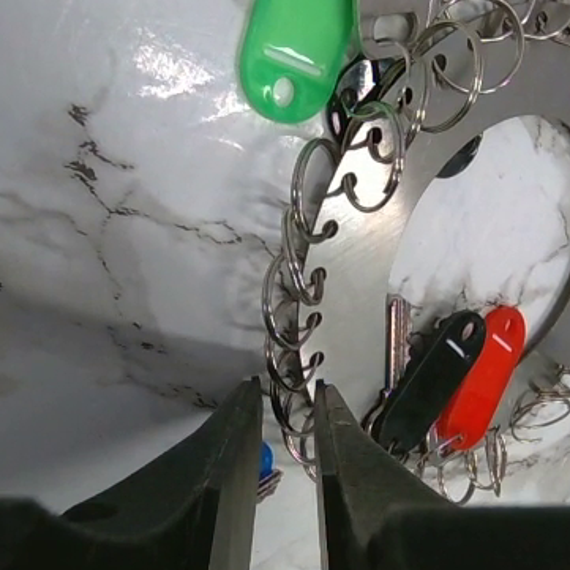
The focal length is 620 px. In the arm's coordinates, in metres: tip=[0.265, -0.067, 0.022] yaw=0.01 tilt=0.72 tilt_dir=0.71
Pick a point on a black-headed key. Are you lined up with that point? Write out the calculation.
Black-headed key: pixel (428, 384)
Going straight down, the gripper lands at: (274, 387)
Gap right in the image ≈ 0.048 m
Gap up in the image ≈ -0.011 m
Image right, in the arm's axes = (cos(yaw), sin(yaw)) = (cos(0.01), sin(0.01)) = (1.000, 0.010)
Image up, in the arm's axes = (-sin(yaw), cos(yaw)) = (-0.010, 1.000)
Move = gap right × image right + gap up × image up = 0.048 × (1.000, 0.010) + (-0.011) × (-0.010, 1.000) = (0.048, -0.011) m
New position = tip + move = (0.265, -0.067) + (0.048, -0.011) = (0.313, -0.078) m
Length of the move = √(0.048² + (-0.011)²) = 0.049 m
Lined up (within 0.02 m)? 0.049 ≥ 0.02, so no
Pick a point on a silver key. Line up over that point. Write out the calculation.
Silver key: pixel (395, 337)
Going straight down, the gripper lands at: (274, 387)
Gap right in the image ≈ 0.037 m
Gap up in the image ≈ 0.005 m
Image right, in the arm's axes = (cos(yaw), sin(yaw)) = (cos(0.01), sin(0.01)) = (1.000, 0.010)
Image up, in the arm's axes = (-sin(yaw), cos(yaw)) = (-0.010, 1.000)
Move = gap right × image right + gap up × image up = 0.037 × (1.000, 0.010) + 0.005 × (-0.010, 1.000) = (0.037, 0.005) m
New position = tip + move = (0.265, -0.067) + (0.037, 0.005) = (0.302, -0.062) m
Length of the move = √(0.037² + 0.005²) = 0.037 m
Lined up before the move (within 0.02 m)? 0.037 ≥ 0.02, so no
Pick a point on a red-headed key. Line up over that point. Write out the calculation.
Red-headed key: pixel (487, 373)
Going straight down, the gripper lands at: (274, 387)
Gap right in the image ≈ 0.075 m
Gap up in the image ≈ -0.018 m, ignoring height (the point only appears above the landing spot because of the viewpoint)
Image right, in the arm's axes = (cos(yaw), sin(yaw)) = (cos(0.01), sin(0.01)) = (1.000, 0.010)
Image up, in the arm's axes = (-sin(yaw), cos(yaw)) = (-0.010, 1.000)
Move = gap right × image right + gap up × image up = 0.075 × (1.000, 0.010) + (-0.018) × (-0.010, 1.000) = (0.075, -0.017) m
New position = tip + move = (0.265, -0.067) + (0.075, -0.017) = (0.340, -0.084) m
Length of the move = √(0.075² + (-0.017)²) = 0.077 m
Lined up before the move (within 0.02 m)? 0.077 ≥ 0.02, so no
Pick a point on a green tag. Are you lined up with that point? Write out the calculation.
Green tag: pixel (297, 21)
Going straight down, the gripper lands at: (274, 387)
Gap right in the image ≈ 0.008 m
Gap up in the image ≈ 0.082 m
Image right, in the arm's axes = (cos(yaw), sin(yaw)) = (cos(0.01), sin(0.01)) = (1.000, 0.010)
Image up, in the arm's axes = (-sin(yaw), cos(yaw)) = (-0.010, 1.000)
Move = gap right × image right + gap up × image up = 0.008 × (1.000, 0.010) + 0.082 × (-0.010, 1.000) = (0.007, 0.082) m
New position = tip + move = (0.265, -0.067) + (0.007, 0.082) = (0.272, 0.015) m
Length of the move = √(0.007² + 0.082²) = 0.082 m
Lined up (within 0.02 m)? 0.082 ≥ 0.02, so no
